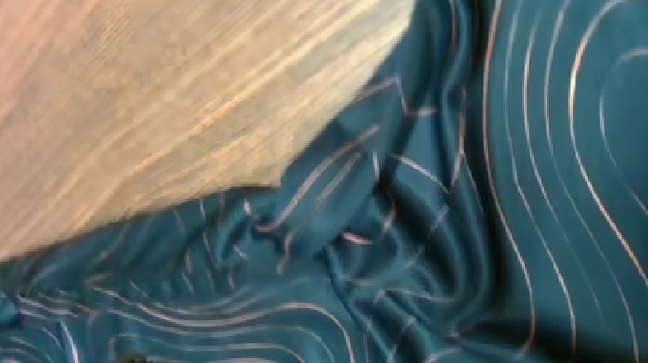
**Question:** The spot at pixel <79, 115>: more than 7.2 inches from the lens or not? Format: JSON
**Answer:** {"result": true}

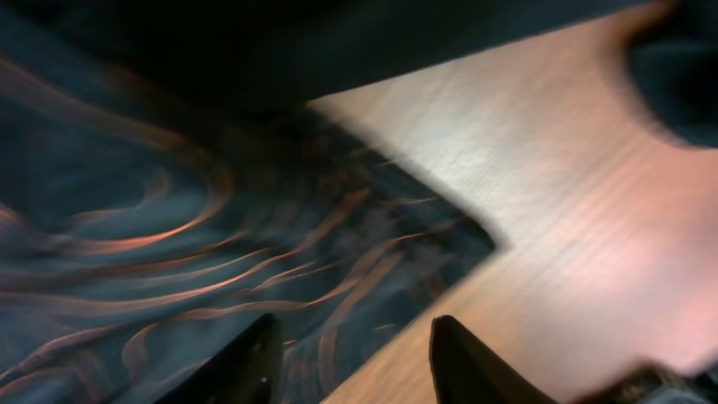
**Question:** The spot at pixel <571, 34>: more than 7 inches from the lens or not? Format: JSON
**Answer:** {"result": false}

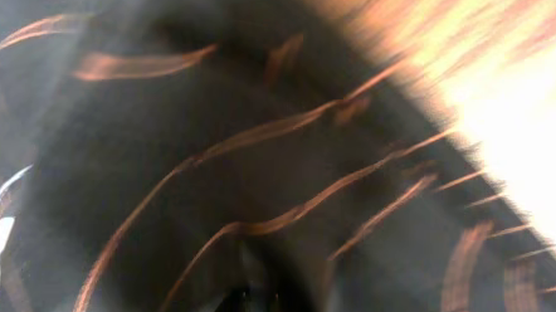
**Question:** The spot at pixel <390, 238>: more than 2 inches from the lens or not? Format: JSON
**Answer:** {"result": true}

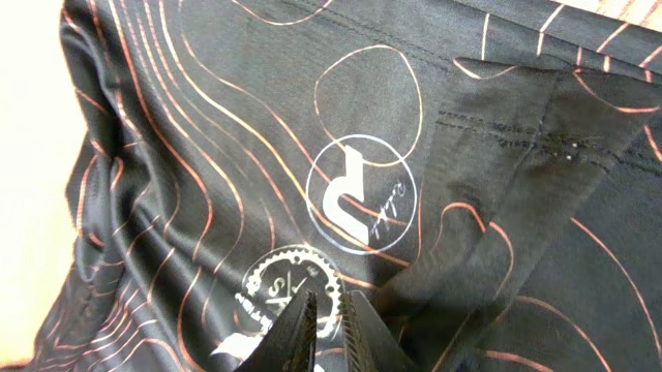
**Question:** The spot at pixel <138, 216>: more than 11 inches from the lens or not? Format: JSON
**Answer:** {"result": false}

